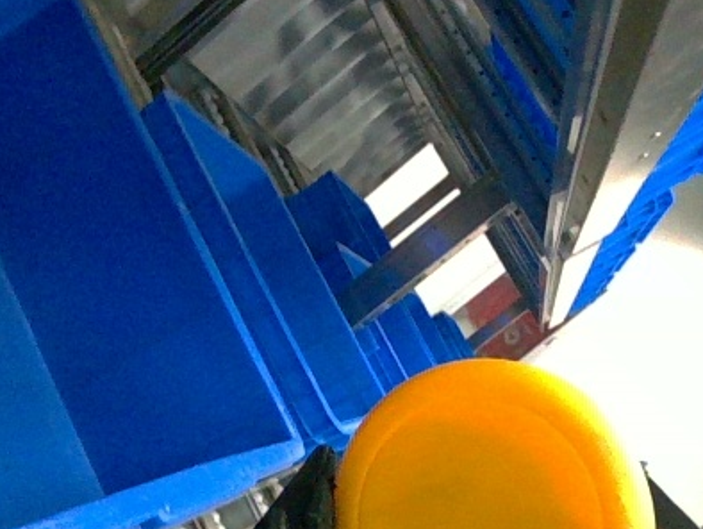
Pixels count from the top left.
the spot at <500, 92> camera range = 103.2 cm
camera range to the spot at <323, 436> = 71.5 cm
the spot at <13, 272> depth estimate = 62.3 cm
distance from camera to the spot at <295, 292> = 105.9 cm
the spot at <545, 154> depth value = 96.7 cm
dist the spot at <545, 154> to the spot at <13, 272> = 66.7 cm
estimated depth of the spot at <63, 420> = 58.2 cm
measured distance the spot at <323, 436> to the spot at <57, 320> = 27.3 cm
